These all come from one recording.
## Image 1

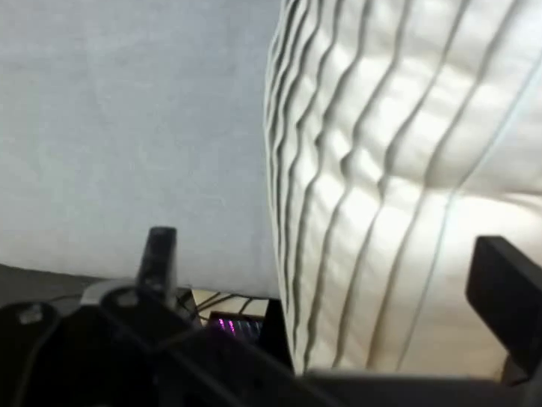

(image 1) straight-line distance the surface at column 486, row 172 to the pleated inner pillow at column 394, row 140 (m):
0.03
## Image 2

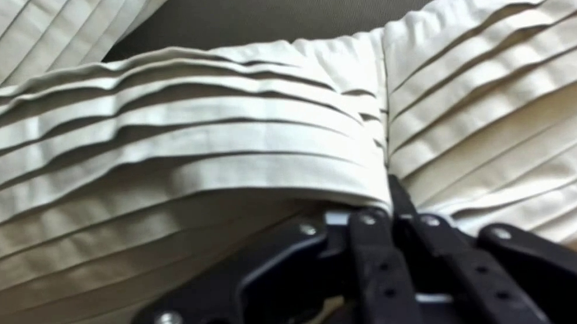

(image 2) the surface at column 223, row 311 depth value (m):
0.09
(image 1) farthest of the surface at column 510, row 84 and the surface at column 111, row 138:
surface at column 111, row 138
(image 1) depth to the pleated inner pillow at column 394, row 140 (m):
0.20
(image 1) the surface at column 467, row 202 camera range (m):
0.20
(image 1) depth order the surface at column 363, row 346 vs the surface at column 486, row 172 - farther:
surface at column 363, row 346
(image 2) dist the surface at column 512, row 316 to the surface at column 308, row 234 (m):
0.05
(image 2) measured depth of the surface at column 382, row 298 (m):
0.09
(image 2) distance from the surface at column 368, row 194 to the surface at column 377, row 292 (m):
0.06
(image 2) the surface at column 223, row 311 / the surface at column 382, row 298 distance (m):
0.03
